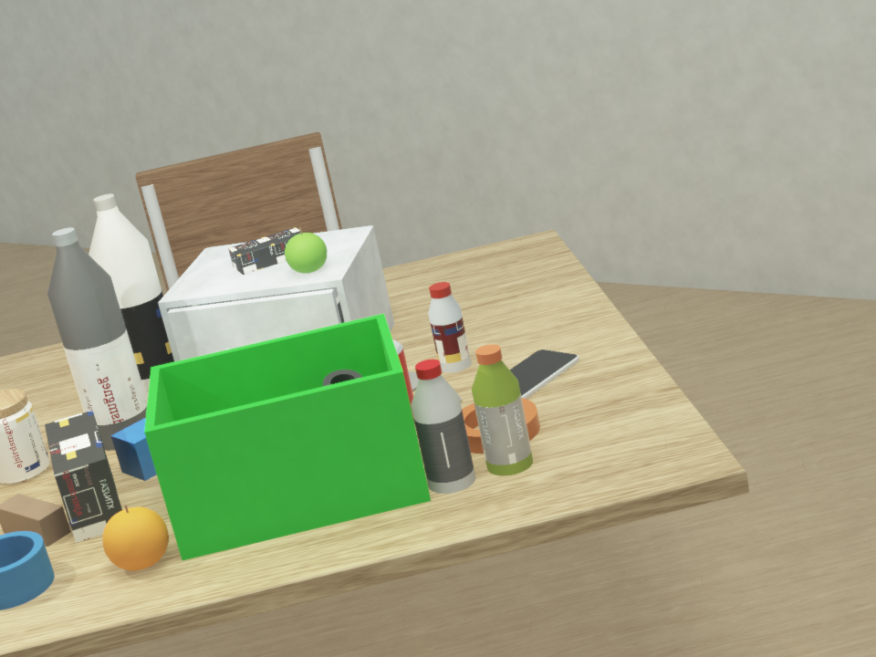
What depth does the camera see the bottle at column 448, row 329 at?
2.05 m

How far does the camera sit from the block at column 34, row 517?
1.81 m

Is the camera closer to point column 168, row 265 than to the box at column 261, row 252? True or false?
false

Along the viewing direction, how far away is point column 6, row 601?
1.68 m

